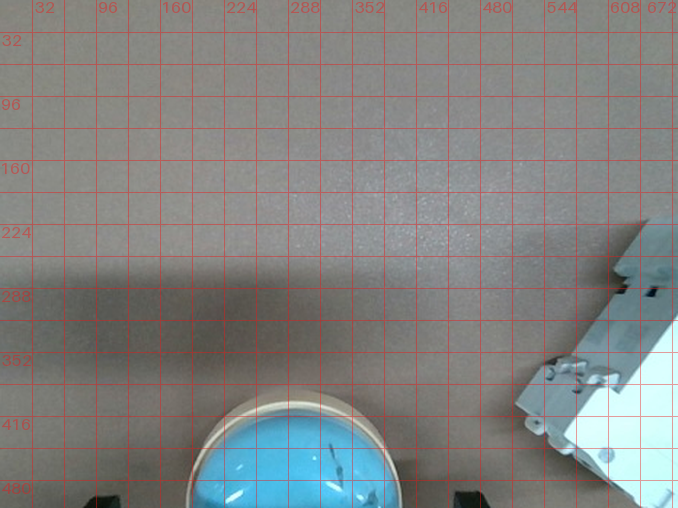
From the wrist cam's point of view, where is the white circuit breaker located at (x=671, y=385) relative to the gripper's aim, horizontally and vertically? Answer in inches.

Right: 4 inches, up: 2 inches

